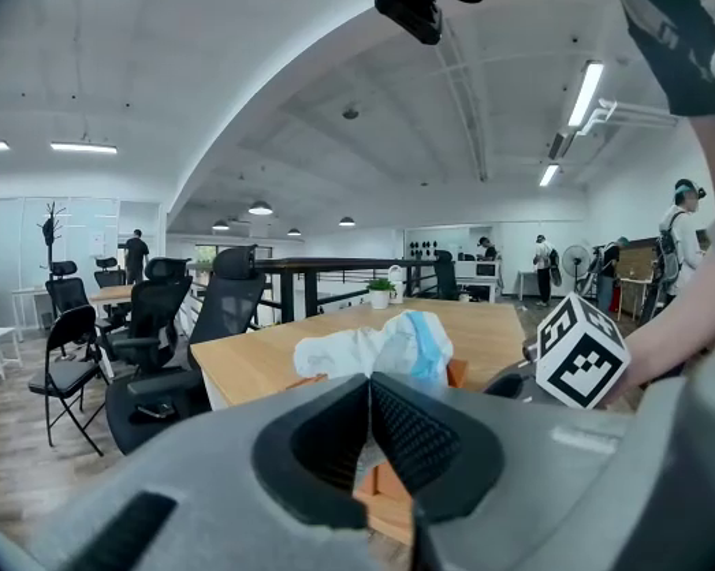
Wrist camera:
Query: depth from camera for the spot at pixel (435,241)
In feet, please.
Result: 16.5ft
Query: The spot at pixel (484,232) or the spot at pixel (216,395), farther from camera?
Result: The spot at pixel (484,232)
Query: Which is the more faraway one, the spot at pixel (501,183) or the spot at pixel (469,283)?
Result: The spot at pixel (501,183)
